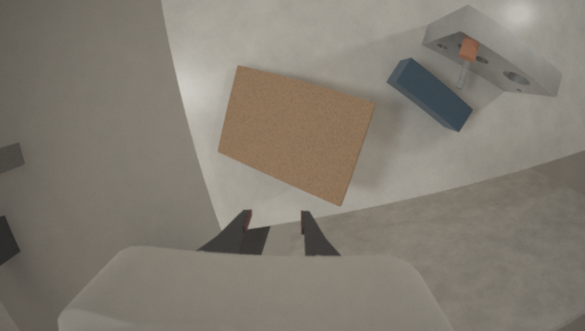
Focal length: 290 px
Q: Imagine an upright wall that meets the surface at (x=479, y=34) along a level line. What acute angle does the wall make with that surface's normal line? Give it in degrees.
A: 0°.
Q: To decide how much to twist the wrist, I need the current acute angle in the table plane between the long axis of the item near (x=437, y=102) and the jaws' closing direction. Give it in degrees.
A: 31°.
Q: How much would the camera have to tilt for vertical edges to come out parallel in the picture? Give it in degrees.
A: 74°.
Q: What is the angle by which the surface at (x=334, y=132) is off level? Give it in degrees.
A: 23°.
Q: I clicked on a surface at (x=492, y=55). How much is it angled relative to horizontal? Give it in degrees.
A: 89°.
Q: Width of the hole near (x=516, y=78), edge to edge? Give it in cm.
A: 3.9 centimeters.
